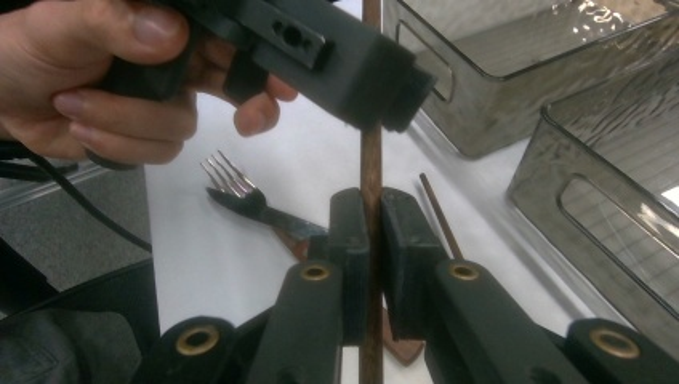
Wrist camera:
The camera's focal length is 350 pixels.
(1) Which has the larger distance to the camera, the point at 527,85 or the wooden-handled fork near 241,192?
Solution: The wooden-handled fork near 241,192
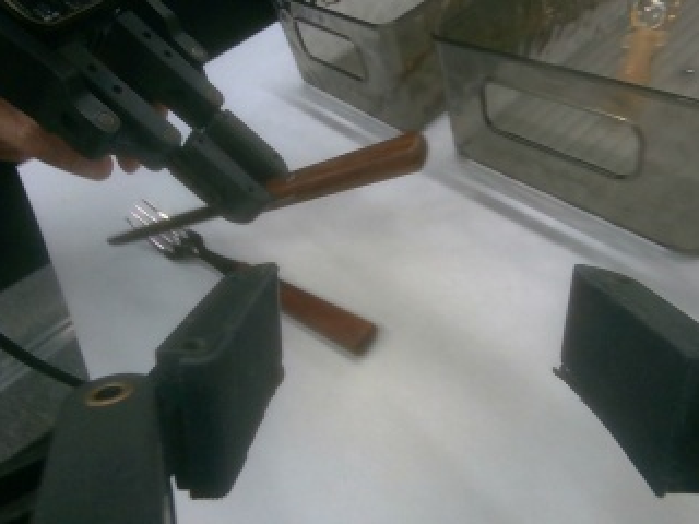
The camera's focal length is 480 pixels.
(2) Which has the larger distance to the camera, the fork near 322,317 or the knife near 348,169?
Solution: The fork
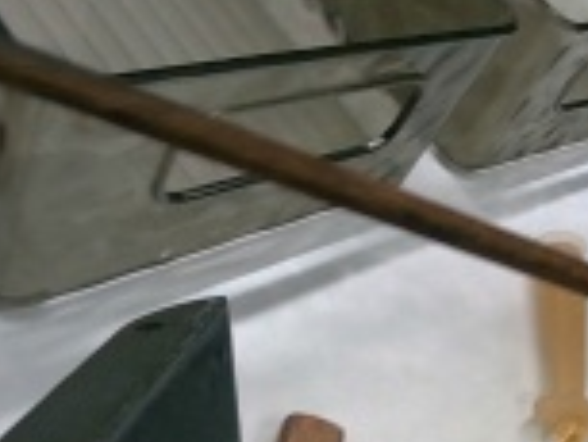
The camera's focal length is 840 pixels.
(3) Which has the larger distance to the camera, the point at 240,178 or the point at 578,78?
Solution: The point at 578,78
